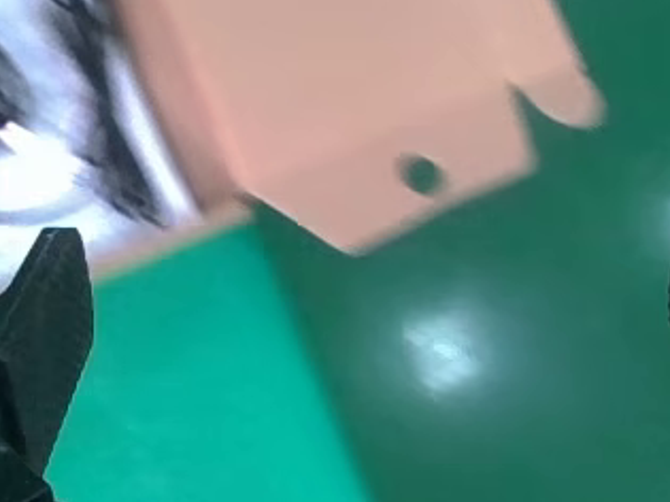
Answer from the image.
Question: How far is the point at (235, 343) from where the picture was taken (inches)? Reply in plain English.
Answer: The camera sees the point at (235, 343) at a depth of 18.5 in.

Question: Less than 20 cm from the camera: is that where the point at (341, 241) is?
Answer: No.

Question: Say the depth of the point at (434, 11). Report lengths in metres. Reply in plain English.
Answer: The range from the camera to the point at (434, 11) is 0.486 m.

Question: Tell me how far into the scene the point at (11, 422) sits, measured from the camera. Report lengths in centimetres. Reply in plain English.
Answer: The point at (11, 422) lies at roughly 11.4 cm from the camera.

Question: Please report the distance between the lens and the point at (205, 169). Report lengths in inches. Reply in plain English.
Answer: In camera coordinates, the point at (205, 169) has a depth of 17.3 in.

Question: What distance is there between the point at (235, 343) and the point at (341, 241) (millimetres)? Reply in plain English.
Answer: In the real scene, the point at (235, 343) and the point at (341, 241) are separated by 80 mm, point to point.

